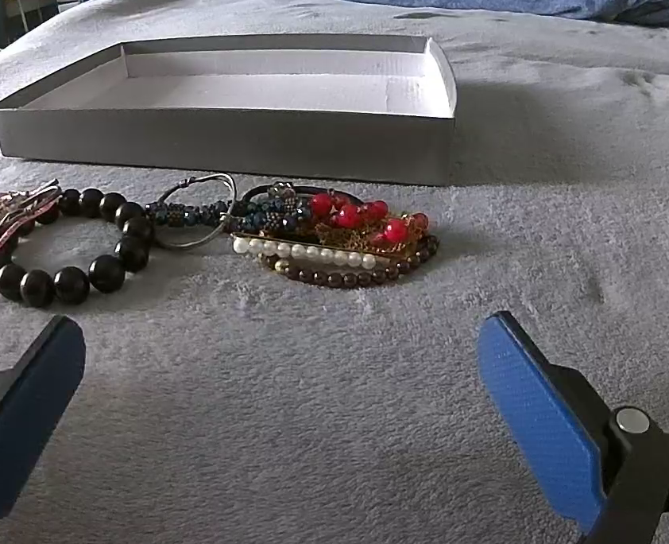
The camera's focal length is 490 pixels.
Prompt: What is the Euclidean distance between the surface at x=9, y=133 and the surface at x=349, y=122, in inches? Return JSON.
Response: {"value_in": 8.8}

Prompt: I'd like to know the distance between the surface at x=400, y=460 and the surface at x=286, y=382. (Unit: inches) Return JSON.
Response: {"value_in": 1.6}

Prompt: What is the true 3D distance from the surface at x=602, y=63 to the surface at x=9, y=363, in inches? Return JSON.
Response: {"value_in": 24.3}

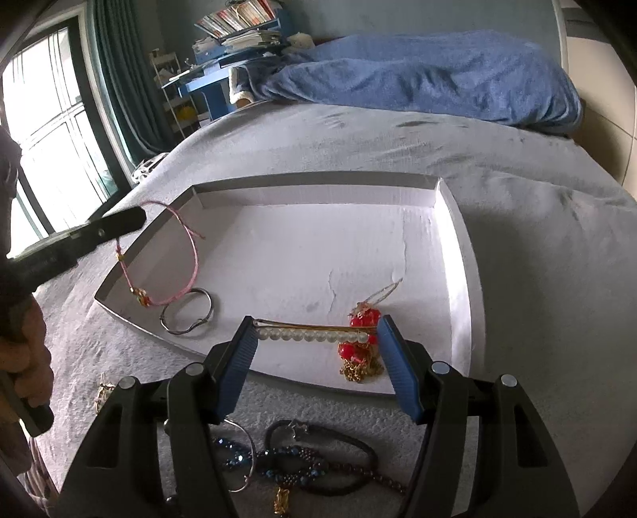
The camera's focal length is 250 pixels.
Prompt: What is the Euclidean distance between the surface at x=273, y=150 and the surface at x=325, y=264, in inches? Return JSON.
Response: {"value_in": 13.1}

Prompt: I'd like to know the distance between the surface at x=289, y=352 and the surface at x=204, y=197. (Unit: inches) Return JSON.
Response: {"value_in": 9.2}

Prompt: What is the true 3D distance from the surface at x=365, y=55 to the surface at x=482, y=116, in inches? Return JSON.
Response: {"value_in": 21.7}

